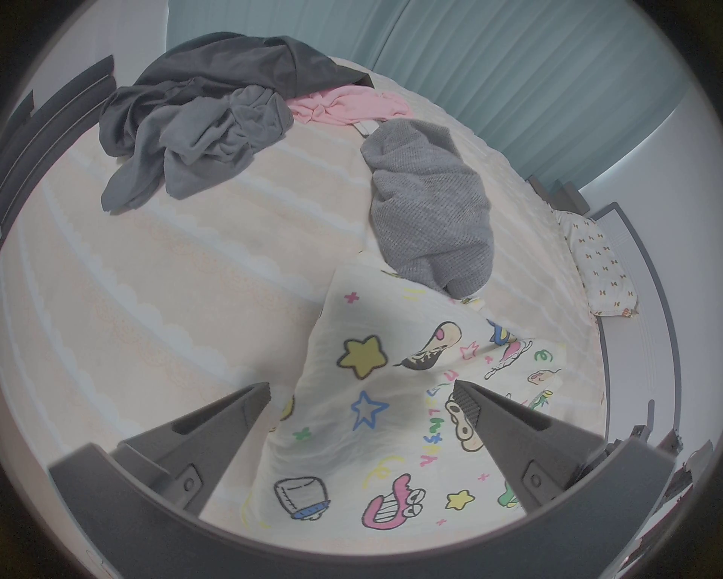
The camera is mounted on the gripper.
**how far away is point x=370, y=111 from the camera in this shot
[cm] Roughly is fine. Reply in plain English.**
From where the picture was taken, point x=370, y=111 is about 26 centimeters away.

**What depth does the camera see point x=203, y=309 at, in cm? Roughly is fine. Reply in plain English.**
The range from the camera to point x=203, y=309 is 11 centimeters.

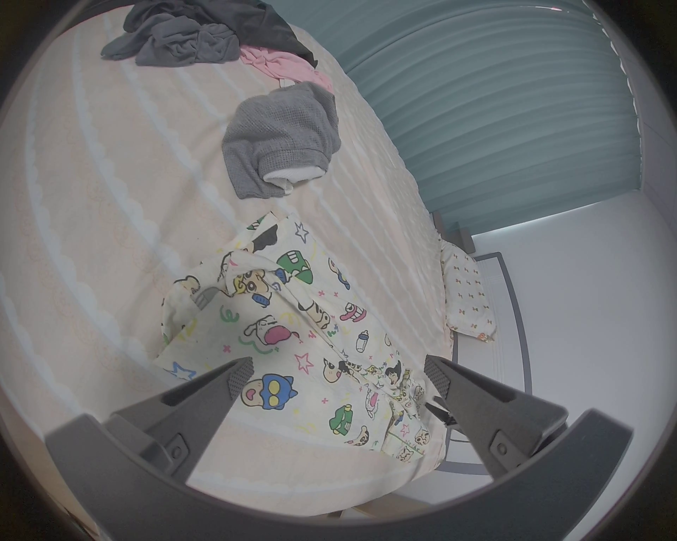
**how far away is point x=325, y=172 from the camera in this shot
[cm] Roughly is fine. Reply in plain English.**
From where the picture was taken, point x=325, y=172 is about 31 centimeters away.

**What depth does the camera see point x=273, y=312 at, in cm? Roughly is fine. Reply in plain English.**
The range from the camera to point x=273, y=312 is 18 centimeters.

